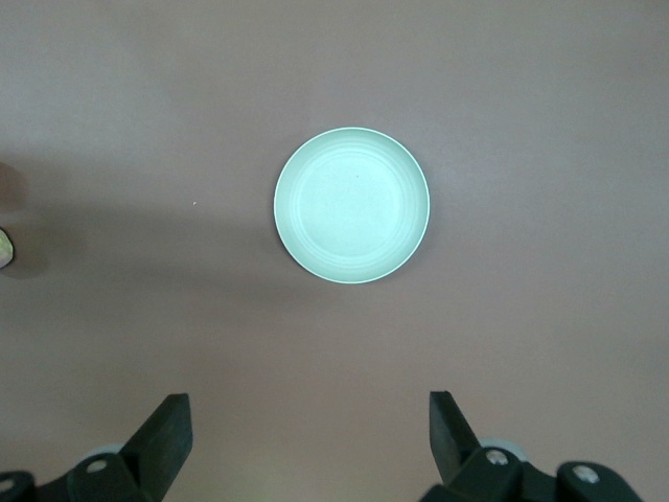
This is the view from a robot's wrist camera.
Q1. Width across the pale green plate at x=351, y=198, please.
A1. approx. 22.5 centimetres

Q2. What's the depth to the pale green plate at x=351, y=198?
A2. approx. 60.3 centimetres

